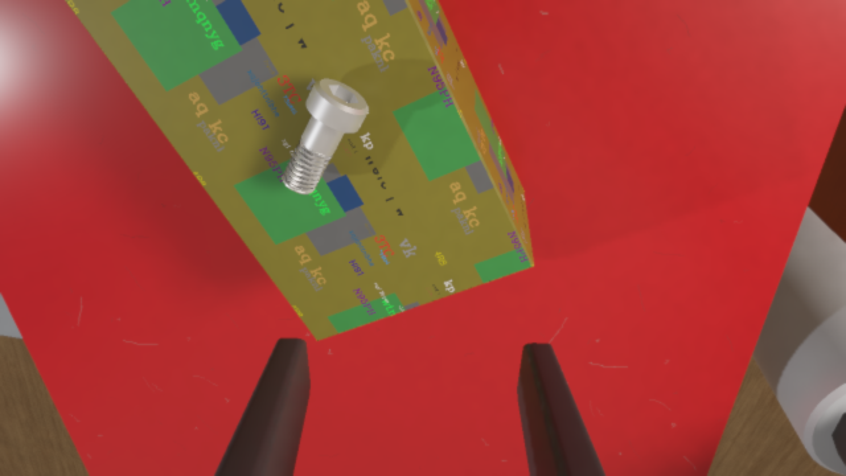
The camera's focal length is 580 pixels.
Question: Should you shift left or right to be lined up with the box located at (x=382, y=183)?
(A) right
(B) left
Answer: (B) left

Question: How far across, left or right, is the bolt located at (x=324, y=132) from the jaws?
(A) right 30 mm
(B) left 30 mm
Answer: (B) left 30 mm

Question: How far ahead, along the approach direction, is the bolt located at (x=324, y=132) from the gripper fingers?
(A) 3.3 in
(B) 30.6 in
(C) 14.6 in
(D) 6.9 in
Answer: (A) 3.3 in

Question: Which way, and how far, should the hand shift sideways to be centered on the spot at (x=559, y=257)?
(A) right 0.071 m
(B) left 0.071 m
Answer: (A) right 0.071 m

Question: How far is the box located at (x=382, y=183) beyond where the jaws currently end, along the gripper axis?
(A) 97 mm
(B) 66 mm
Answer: (A) 97 mm

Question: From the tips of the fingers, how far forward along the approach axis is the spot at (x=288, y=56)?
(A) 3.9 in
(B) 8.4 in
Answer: (A) 3.9 in

